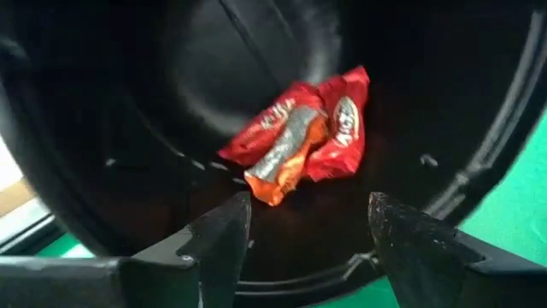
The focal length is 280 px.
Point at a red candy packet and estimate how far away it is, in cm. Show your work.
Position in the image: (249, 145)
Opposite edges: (232, 161), (313, 87)
Span in the image = sqrt((313 - 232)^2 + (161 - 87)^2) = 110 px
Real span: about 6.4 cm
Distance = focal length * real span / span in the image = 280 * 6.4 / 110 = 16.3 cm
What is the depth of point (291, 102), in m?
0.158
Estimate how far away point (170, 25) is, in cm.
14.5
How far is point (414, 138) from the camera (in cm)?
13.5
